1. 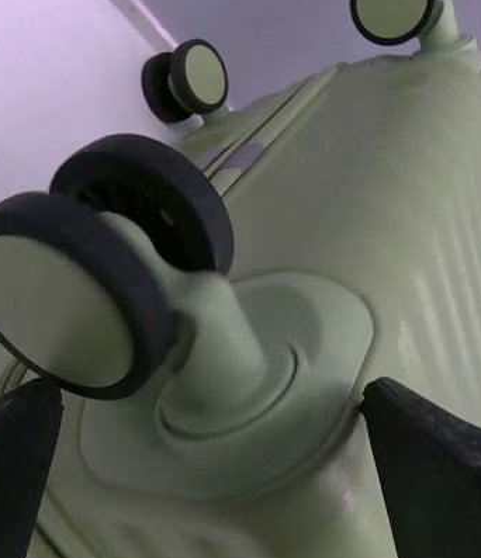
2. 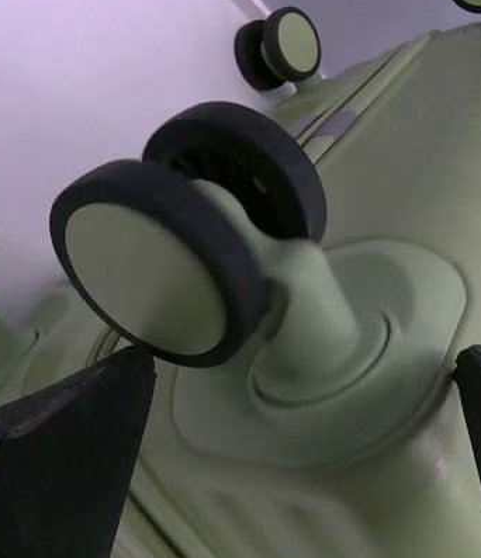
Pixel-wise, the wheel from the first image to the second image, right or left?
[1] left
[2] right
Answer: 2
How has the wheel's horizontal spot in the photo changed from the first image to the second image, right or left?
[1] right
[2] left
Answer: 1
